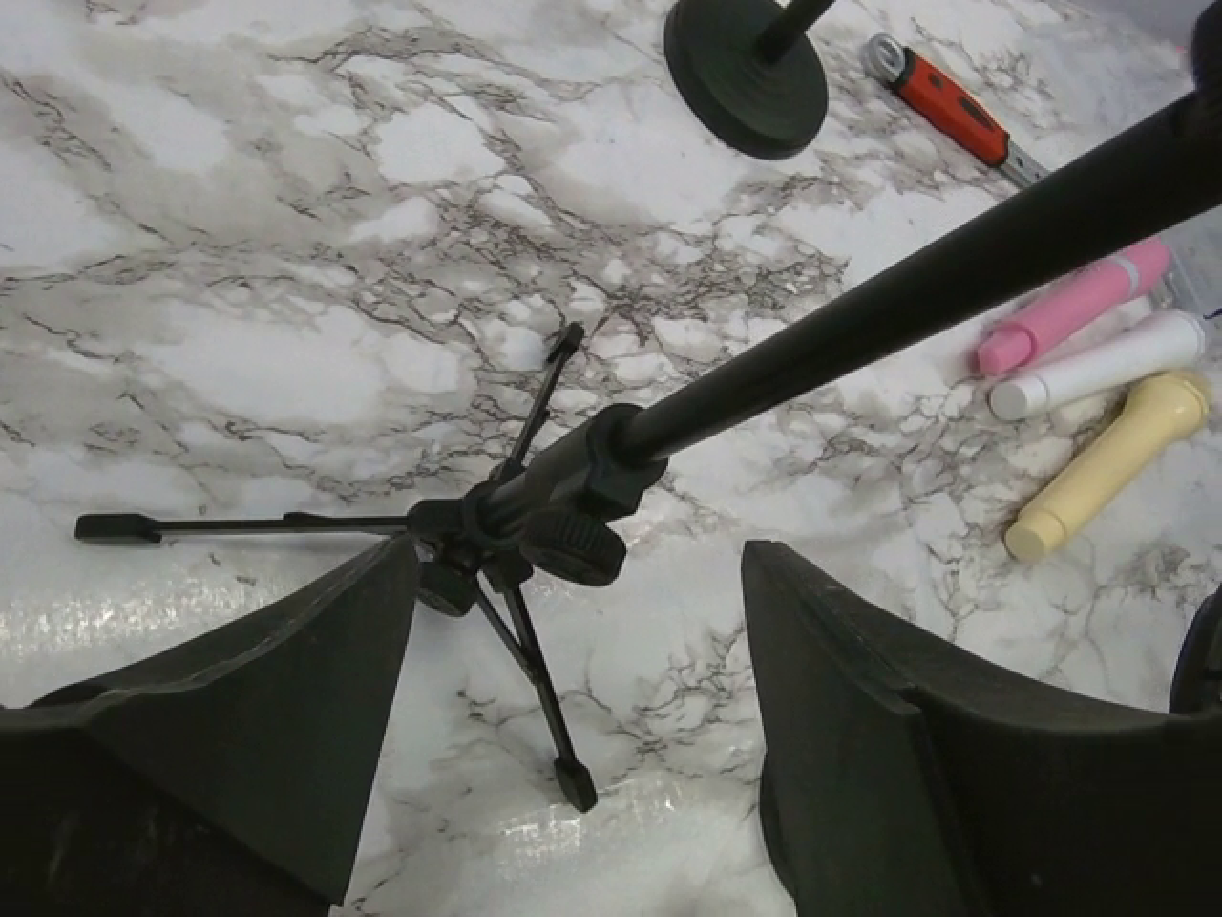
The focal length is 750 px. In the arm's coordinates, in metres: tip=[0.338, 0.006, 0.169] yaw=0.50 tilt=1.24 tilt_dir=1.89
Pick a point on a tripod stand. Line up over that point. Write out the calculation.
Tripod stand: pixel (545, 518)
Going straight down, the gripper lands at: (579, 563)
Gap right in the picture ≈ -0.006 m
Gap up in the picture ≈ 0.009 m
Picture right, in the arm's axes = (cos(yaw), sin(yaw)) = (cos(0.50), sin(0.50)) = (0.878, 0.479)
Picture up, in the arm's axes = (-sin(yaw), cos(yaw)) = (-0.479, 0.878)
Move = gap right × picture right + gap up × picture up = -0.006 × (0.878, 0.479) + 0.009 × (-0.479, 0.878) = (-0.010, 0.005) m
Goal = tip + move = (0.338, 0.006) + (-0.010, 0.005) = (0.328, 0.011) m
Length of the move = √((-0.010)² + 0.005²) = 0.011 m
Lined up already (within 0.02 m)? 0.011 < 0.02, so yes
